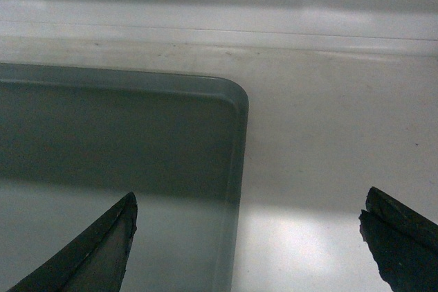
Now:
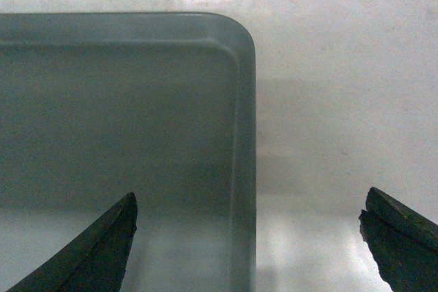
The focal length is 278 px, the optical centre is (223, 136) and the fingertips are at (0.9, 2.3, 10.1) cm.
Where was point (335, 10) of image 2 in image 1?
[307, 80]
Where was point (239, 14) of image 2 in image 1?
[241, 79]
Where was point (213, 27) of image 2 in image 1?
[223, 86]
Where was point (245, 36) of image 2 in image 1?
[244, 95]
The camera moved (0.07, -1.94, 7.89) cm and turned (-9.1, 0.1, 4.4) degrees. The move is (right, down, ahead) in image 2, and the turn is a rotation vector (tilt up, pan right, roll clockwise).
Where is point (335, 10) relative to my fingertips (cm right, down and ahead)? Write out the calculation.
In image 1: (307, 80)
Lens distortion: small
Without the rotation = (307, 80) rotated by (9.1, -0.1, -4.4) degrees = (304, 25)
Disparity in x = 304 - 335 = -31 px
Pixels from centre = 304 - 223 = 81 px
Depth = (focal length · move right - pixels from centre · move ahead) / disparity = (278 · 0.07 - 81 · 7.89) / (-31) = (19.46 - 639.09) / (-31) = -619.63 / (-31) = 20.0 cm
Right of the camera ≈ 8.2 cm
Down from the camera ≈ -9.2 cm
From the fingertips = (right, down, depth) - fingertips = (8.2, -9.2, 20.0) - (0.9, 2.3, 10.1) = (7.3, -11.5, 9.9) cm
Between the fingers? no
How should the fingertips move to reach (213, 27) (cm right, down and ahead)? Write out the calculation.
In image 1: (223, 86)
Lens distortion: small
Without the rotation = (223, 86) rotated by (9.1, -0.1, -4.4) degrees = (217, 39)
Disparity in y = 39 - 27 = 12 px
Pixels from centre = 39 - 136 = -97 px
Depth = (focal length · move down - pixels from centre · move ahead) / disparity = (278 · (-1.94) - (-97) · 7.89) / 12 = (-539.32 - (-765.33)) / 12 = 226.01 / 12 = 18.8 cm
Right of the camera = (x - centre x) · depth / focal length = (213 - 223) · 18.8 / 278 = -0.7 cm
Down from the camera = (y - centre y) · depth / focal length = (27 - 136) · 18.8 / 278 = -7.4 cm
From the fingertips = (right, down, depth) - fingertips = (-0.7, -7.4, 18.8) - (0.9, 2.3, 10.1) = (-1.6, -9.7, 8.7) cm
Between the fingers? no
